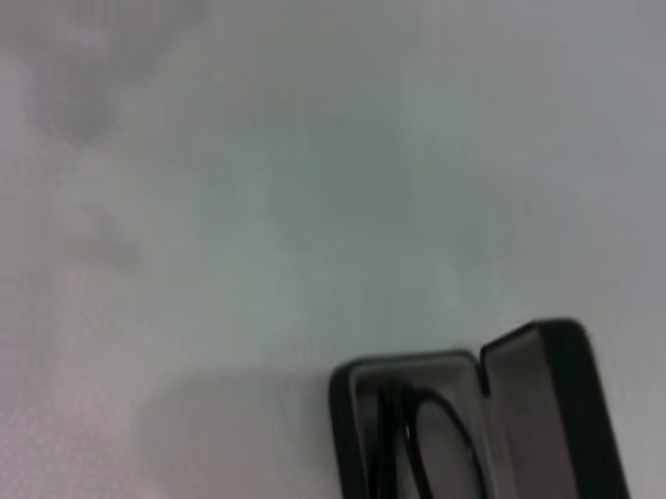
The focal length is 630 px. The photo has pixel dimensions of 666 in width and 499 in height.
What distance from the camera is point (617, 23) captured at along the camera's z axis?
40.0 centimetres

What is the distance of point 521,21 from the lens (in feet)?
1.16

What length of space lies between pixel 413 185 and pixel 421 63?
0.222 feet

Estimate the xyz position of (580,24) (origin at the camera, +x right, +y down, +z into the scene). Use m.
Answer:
(0.143, -0.136, 0.380)

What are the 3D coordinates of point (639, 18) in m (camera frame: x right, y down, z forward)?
(0.195, -0.152, 0.414)

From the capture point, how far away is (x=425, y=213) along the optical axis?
0.28 meters

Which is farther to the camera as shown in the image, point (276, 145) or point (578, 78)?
point (578, 78)

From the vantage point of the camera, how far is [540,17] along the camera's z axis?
36.2 centimetres

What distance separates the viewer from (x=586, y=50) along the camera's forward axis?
0.38 metres

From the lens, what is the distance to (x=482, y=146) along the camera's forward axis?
0.31 meters

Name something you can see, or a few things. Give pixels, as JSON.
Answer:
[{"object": "black glasses", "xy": [428, 452]}]

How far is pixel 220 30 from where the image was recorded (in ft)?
0.86

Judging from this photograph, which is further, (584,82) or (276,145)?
(584,82)

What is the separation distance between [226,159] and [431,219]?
0.10m

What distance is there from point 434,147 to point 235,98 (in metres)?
0.10

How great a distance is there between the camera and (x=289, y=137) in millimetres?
262

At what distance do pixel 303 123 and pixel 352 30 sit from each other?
59 millimetres
